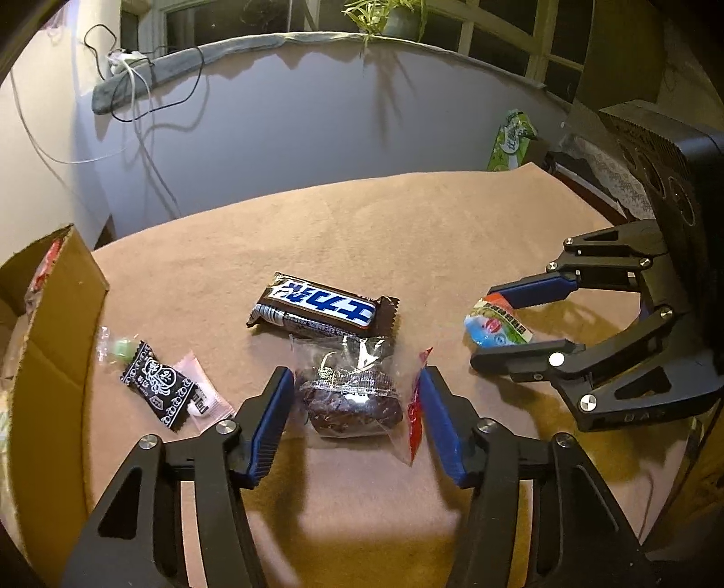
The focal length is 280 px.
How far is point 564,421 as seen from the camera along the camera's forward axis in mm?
121

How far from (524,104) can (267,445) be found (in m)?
1.084

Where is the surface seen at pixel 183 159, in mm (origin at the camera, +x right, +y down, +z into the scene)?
(-383, -311, 468)

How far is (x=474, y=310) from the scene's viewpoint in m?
0.150

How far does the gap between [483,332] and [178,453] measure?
5.73 inches

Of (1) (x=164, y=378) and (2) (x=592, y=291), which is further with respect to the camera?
(2) (x=592, y=291)

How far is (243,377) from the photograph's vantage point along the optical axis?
130mm

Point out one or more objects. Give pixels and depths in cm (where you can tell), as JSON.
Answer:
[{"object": "black patterned candy", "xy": [156, 389], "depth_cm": 11.0}, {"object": "cardboard box", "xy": [50, 326]}, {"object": "red packet", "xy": [414, 407], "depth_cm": 11.8}, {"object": "green bag", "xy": [512, 140], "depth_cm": 66.2}, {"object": "green sweet", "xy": [119, 351]}, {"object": "clear-wrapped brown cake", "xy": [351, 398]}]

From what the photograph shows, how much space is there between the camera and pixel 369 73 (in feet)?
1.572

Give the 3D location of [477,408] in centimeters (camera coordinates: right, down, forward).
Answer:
(6.2, 5.6, 12.8)

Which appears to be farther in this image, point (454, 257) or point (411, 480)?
point (454, 257)

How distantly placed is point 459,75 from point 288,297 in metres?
0.787

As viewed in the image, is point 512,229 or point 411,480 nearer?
point 411,480

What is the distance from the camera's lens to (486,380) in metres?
0.139

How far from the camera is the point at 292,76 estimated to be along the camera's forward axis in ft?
1.419

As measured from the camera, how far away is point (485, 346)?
13.3 centimetres

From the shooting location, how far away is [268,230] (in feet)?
0.673

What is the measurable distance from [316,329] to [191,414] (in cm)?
7.8
